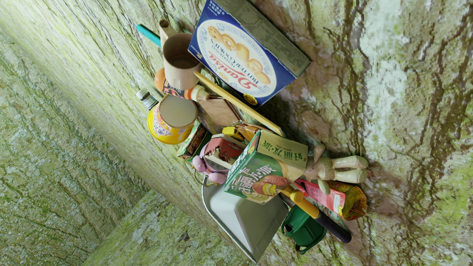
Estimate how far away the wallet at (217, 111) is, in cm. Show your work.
Endpoints: (209, 96), (232, 124)
Real size ≈ 9.2 cm
Size in the image = √((232 − 209)² + (124 − 96)²) = 36 px
Focal length ≈ 340 px
Depth = focal length × real size ÷ size in the image = 340 × 9.2 ÷ 36 = 86.9 cm
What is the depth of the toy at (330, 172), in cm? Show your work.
Endpoints: (307, 160), (365, 179)
Real size ≈ 12.3 cm
Size in the image = √((365 − 307)² + (179 − 160)²) = 61 px
Depth = focal length × real size ÷ size in the image = 340 × 12.3 ÷ 61 = 68.6 cm
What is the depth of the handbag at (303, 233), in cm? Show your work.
Endpoints: (287, 214), (320, 241)
Real size ≈ 12.4 cm
Size in the image = √((320 − 287)² + (241 − 214)²) = 43 px
Depth = focal length × real size ÷ size in the image = 340 × 12.4 ÷ 43 = 98.0 cm
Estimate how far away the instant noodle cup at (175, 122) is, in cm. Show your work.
Endpoints: (146, 118), (196, 118)
Real size ≈ 14.3 cm
Size in the image = 196 − 146 = 50 px
Depth = focal length × real size ÷ size in the image = 340 × 14.3 ÷ 50 = 97.2 cm
